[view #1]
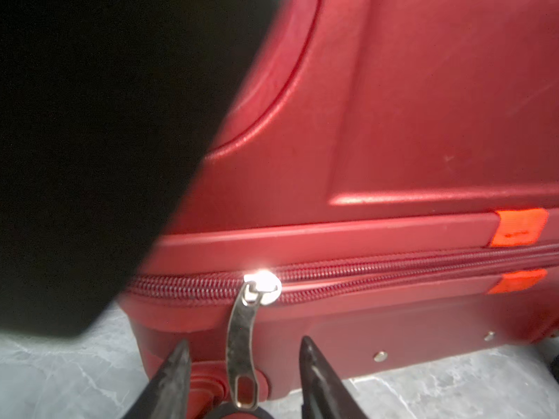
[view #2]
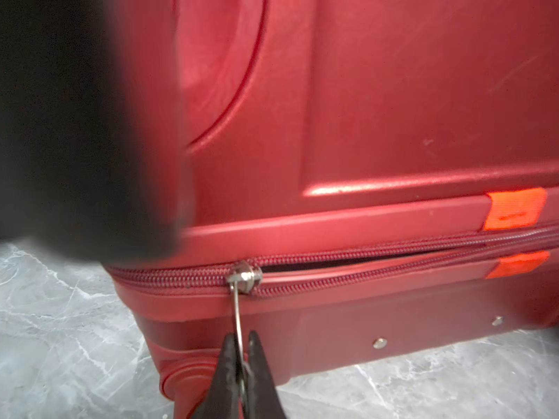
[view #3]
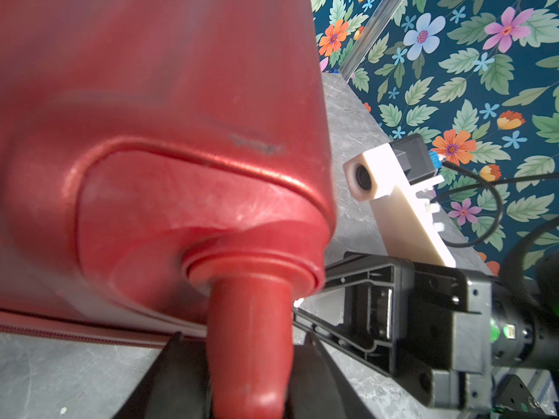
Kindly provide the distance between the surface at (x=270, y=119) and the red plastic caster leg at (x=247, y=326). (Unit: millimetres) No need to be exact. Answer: 51 millimeters
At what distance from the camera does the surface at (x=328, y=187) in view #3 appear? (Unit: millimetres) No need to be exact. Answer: 66 millimeters
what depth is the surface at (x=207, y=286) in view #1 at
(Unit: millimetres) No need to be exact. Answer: 84 millimeters
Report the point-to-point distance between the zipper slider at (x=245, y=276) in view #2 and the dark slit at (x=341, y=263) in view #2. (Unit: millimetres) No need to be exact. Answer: 45 millimeters
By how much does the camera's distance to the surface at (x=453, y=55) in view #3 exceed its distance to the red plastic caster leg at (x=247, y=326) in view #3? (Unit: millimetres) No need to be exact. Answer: 530 millimeters
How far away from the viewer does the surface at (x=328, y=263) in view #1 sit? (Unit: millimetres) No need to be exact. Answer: 98 millimeters
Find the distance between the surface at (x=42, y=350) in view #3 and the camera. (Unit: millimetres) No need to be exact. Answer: 189 millimeters
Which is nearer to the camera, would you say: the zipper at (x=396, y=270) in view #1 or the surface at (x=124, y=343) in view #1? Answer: The zipper at (x=396, y=270) in view #1
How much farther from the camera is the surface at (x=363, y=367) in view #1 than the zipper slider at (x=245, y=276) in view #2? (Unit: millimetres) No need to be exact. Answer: 92 millimeters
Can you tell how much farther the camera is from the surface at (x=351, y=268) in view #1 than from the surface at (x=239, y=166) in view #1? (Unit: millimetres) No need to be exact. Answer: 26 millimeters
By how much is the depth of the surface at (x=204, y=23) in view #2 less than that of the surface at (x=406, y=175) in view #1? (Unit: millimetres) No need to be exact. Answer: 34 millimeters
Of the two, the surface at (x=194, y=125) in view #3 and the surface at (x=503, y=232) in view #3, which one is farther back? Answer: The surface at (x=503, y=232) in view #3
